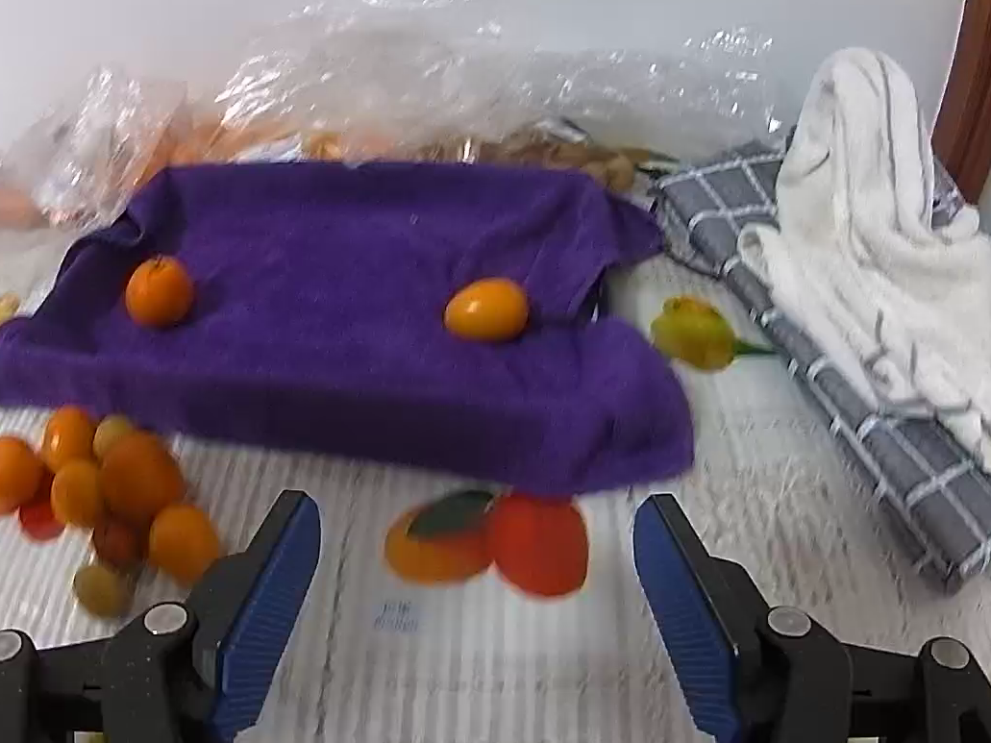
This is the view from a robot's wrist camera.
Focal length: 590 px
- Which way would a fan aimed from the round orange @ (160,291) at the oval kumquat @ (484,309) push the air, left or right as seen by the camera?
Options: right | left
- right
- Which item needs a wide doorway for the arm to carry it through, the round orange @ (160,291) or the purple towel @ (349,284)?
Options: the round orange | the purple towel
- the purple towel
